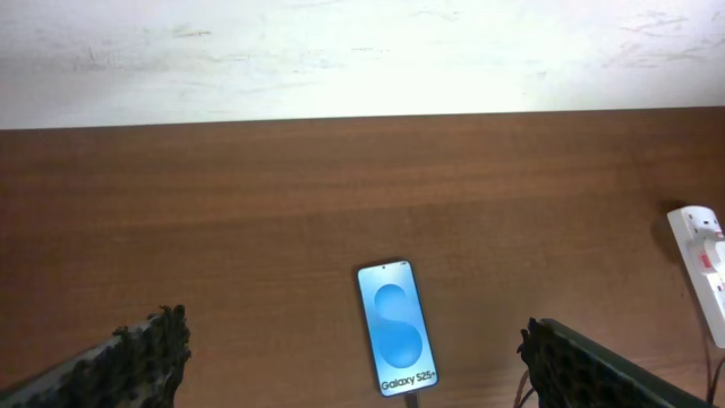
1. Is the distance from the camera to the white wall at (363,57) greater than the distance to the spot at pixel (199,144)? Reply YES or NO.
NO
